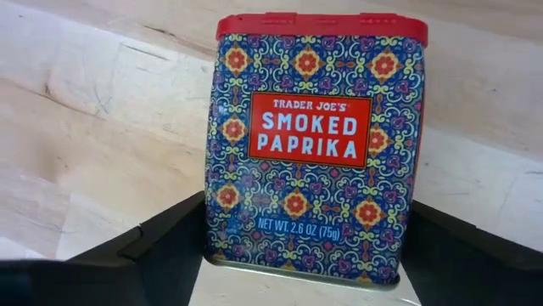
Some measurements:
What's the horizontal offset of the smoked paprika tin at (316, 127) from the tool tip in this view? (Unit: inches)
right: 0.1
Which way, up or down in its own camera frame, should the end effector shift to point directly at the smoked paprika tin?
up
